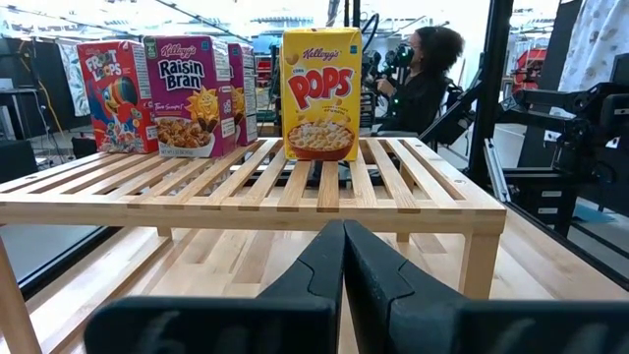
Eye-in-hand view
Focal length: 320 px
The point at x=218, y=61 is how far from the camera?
Maybe 0.32 m.
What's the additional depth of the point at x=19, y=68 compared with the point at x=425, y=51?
About 1.75 m.
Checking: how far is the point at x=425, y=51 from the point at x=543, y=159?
They're about 2.39 m apart.
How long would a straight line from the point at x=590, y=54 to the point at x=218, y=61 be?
Approximately 3.79 m.
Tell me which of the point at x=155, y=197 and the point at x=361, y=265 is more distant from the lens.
The point at x=155, y=197 is more distant.
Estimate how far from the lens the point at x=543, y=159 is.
Close to 3.32 m.
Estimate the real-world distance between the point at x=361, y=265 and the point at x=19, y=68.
Around 4.99 m, point to point.
